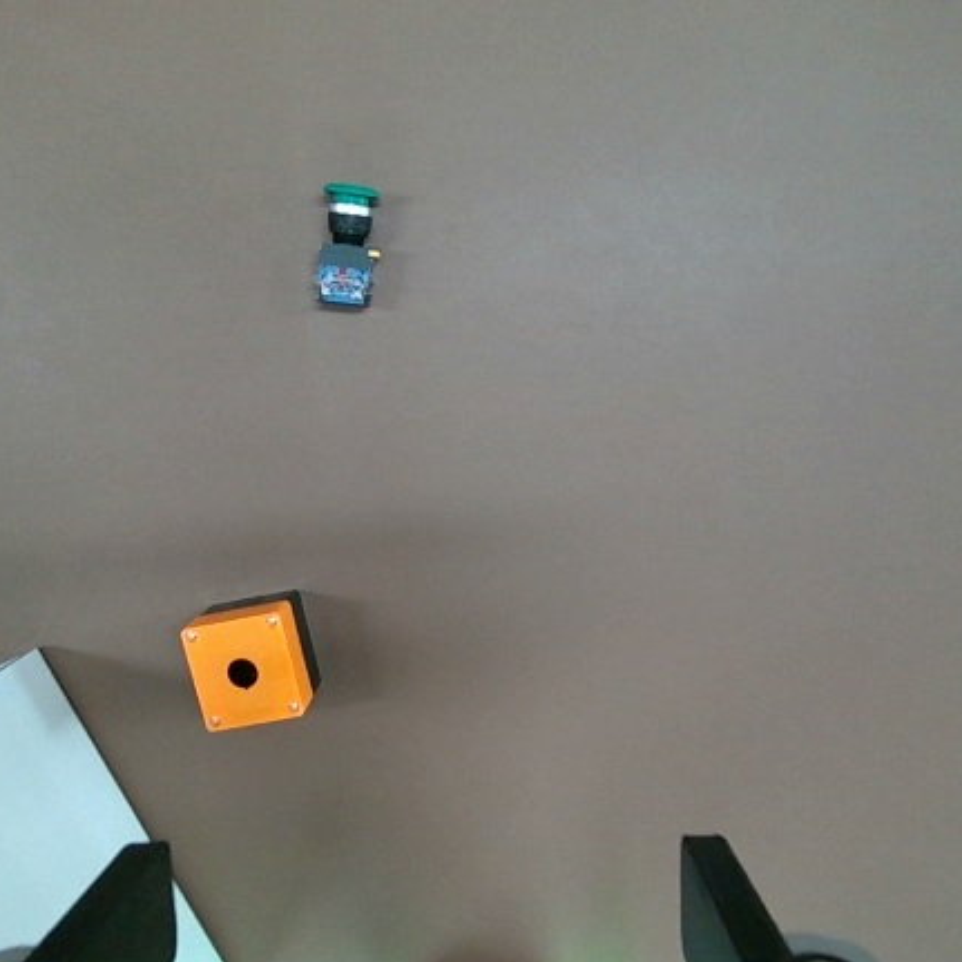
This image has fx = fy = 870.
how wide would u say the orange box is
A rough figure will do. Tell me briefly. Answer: Approximately 3 inches.
